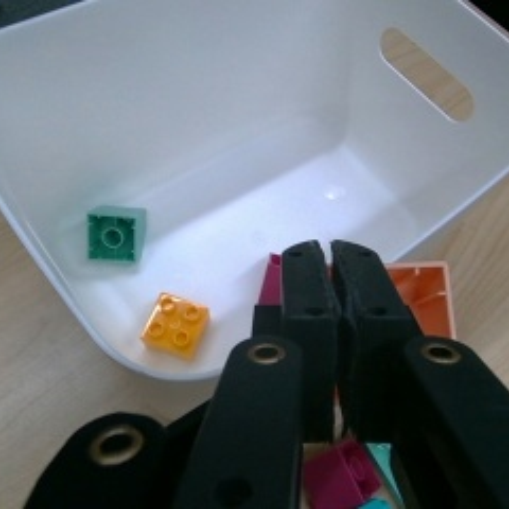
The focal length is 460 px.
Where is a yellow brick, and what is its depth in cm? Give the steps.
Location: (177, 323)
Opposite edges: (166, 352), (185, 300)
Size in pixels = √((185 − 166)² + (352 − 300)²) = 55 px
Actual size ≈ 3.3 cm
Distance from the camera = focal length × actual size / size in pixels = 460 × 3.3 / 55 = 27.6 cm
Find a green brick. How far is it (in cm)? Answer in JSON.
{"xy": [115, 232], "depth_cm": 30.0}
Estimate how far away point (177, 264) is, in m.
0.32
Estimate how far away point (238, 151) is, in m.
0.36
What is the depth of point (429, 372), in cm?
6.7
